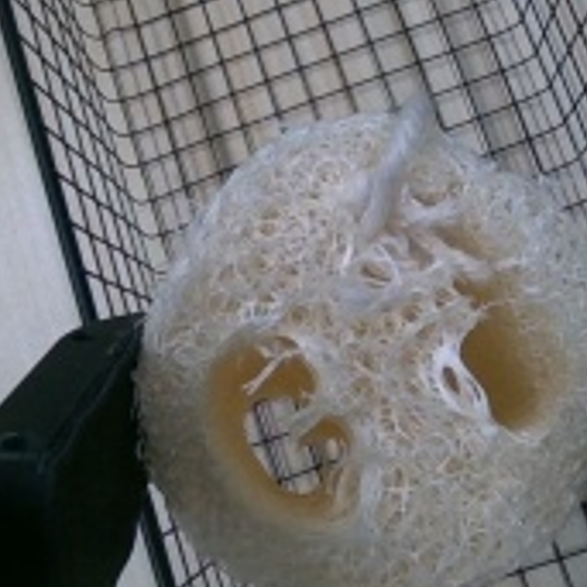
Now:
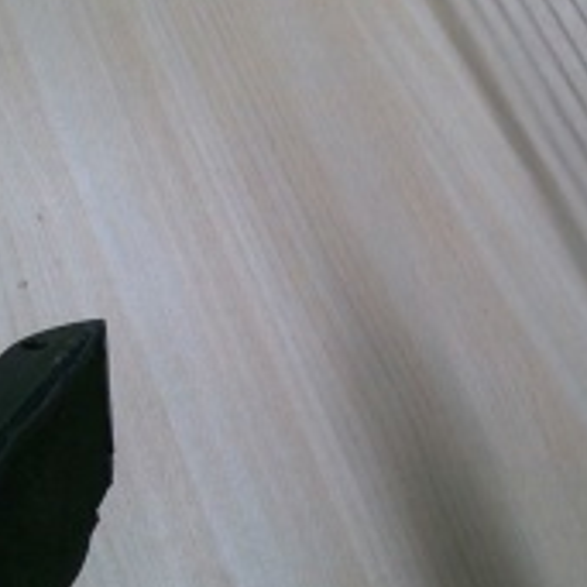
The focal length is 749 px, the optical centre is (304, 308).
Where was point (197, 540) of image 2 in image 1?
out of view
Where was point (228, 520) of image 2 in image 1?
out of view
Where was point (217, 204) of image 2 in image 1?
out of view
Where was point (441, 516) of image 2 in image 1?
out of view
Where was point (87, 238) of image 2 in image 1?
out of view
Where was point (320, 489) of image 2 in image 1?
out of view
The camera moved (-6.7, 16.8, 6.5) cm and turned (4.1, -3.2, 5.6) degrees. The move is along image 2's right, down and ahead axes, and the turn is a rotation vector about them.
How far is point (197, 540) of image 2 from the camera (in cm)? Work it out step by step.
Match in image 1: out of view, so can't triangulate
Depth ≈ 16.7 cm
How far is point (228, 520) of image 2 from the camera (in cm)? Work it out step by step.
Match in image 1: out of view, so can't triangulate
Depth ≈ 16.7 cm
